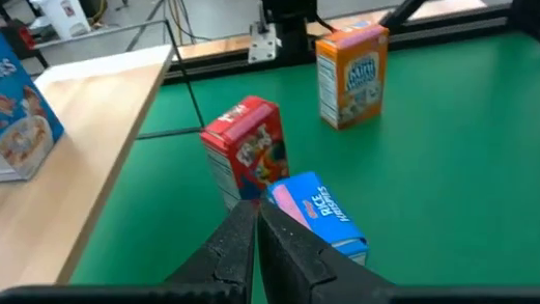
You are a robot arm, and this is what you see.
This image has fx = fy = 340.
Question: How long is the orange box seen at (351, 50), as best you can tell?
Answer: ~127 mm.

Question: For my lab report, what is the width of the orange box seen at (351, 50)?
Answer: ~83 mm.

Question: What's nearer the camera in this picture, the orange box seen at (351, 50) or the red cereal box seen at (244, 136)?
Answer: The red cereal box.

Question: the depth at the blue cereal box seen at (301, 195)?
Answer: ~239 mm.

